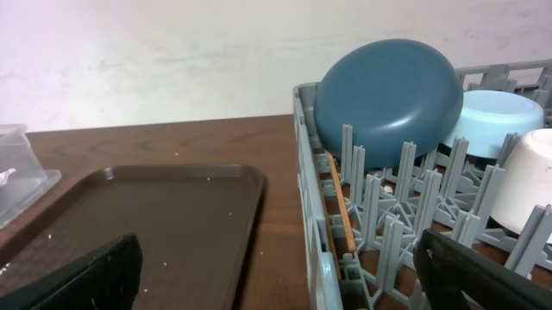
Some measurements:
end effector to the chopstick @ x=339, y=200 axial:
8 inches
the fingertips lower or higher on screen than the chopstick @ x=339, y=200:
Lower
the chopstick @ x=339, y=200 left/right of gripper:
Right
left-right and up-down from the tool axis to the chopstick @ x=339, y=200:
Right 3 inches, down 5 inches
